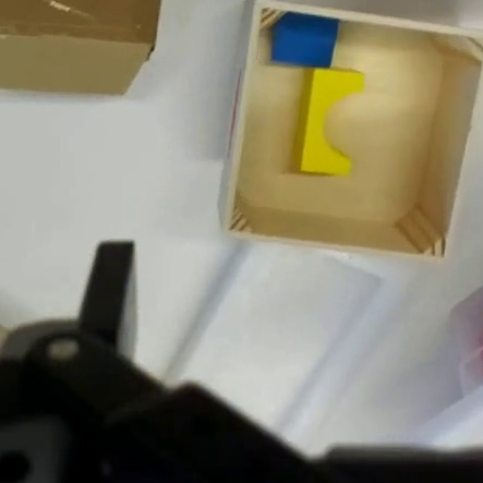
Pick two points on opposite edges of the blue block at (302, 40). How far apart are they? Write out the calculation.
Actual size ≈ 3.7 cm
Edges: (272, 36), (335, 45)
Size in pixels = √((335 − 272)² + (45 − 36)²) = 64 px
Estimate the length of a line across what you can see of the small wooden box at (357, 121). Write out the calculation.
Actual size ≈ 14.0 cm
Edges: (339, 248), (373, 15)
Size in pixels = √((373 − 339)² + (248 − 15)²) = 235 px
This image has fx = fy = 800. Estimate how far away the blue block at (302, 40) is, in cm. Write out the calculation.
Distance from the camera = focal length × actual size / size in pixels = 800 × 3.7 / 64 = 46.2 cm
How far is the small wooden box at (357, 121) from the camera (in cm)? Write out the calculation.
Distance from the camera = focal length × actual size / size in pixels = 800 × 14.0 / 235 = 47.7 cm
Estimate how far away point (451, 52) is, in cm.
46.3
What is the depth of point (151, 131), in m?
0.508
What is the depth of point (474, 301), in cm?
55.4
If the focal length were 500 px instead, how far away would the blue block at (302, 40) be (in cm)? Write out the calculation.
Distance from the camera = focal length × actual size / size in pixels = 500 × 3.7 / 64 = 28.9 cm
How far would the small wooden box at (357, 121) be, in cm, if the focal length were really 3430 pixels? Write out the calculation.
Distance from the camera = focal length × actual size / size in pixels = 3430 × 14.0 / 235 = 204.3 cm
